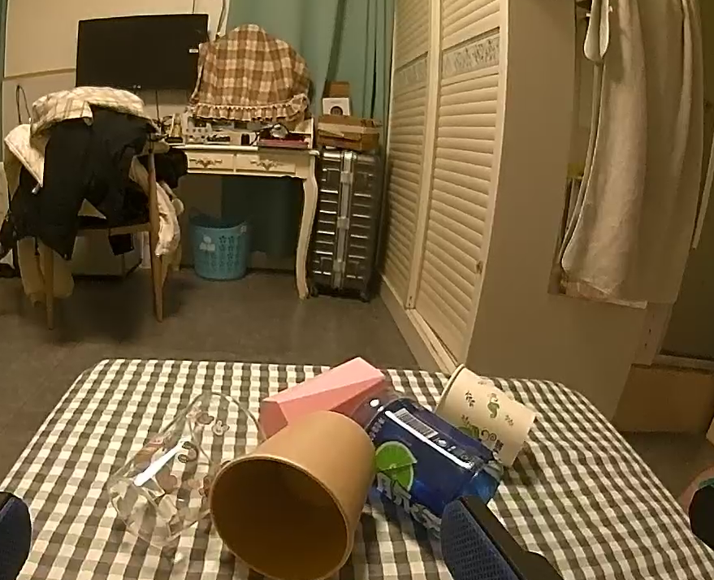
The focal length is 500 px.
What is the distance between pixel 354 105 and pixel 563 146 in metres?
1.568

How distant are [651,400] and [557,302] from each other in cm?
61.0

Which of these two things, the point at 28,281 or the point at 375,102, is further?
the point at 375,102

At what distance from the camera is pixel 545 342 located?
4.382ft

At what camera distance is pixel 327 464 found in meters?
0.258

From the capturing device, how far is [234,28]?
2350mm

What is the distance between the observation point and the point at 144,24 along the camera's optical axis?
2.223m

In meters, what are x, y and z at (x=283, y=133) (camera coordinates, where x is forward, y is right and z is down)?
(2.195, -0.305, -0.716)

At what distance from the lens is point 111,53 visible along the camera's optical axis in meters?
2.235

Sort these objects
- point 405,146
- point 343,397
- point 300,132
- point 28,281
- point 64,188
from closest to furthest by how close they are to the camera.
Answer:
1. point 343,397
2. point 64,188
3. point 28,281
4. point 405,146
5. point 300,132

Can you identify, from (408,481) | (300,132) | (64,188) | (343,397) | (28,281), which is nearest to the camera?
(408,481)

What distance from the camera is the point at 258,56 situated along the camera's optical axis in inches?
91.53

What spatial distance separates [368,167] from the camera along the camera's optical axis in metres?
2.246

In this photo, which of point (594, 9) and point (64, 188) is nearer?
point (594, 9)

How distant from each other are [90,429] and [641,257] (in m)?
1.389

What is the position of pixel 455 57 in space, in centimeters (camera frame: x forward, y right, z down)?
(167.4, 39.6, -84.5)

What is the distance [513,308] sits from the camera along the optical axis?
4.241 feet

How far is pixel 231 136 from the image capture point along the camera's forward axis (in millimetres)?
2221

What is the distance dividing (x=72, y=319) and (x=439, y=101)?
1.696 m

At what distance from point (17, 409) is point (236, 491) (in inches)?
48.71

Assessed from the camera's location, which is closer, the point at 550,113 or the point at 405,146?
the point at 550,113

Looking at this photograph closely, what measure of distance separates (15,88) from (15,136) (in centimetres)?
132.6

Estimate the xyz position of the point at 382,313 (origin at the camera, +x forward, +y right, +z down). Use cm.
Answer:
(227.1, 11.5, 10.6)
